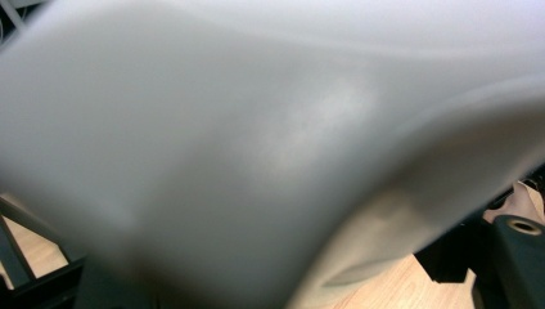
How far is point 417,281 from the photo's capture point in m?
0.35

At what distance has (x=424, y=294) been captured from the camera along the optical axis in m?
0.34
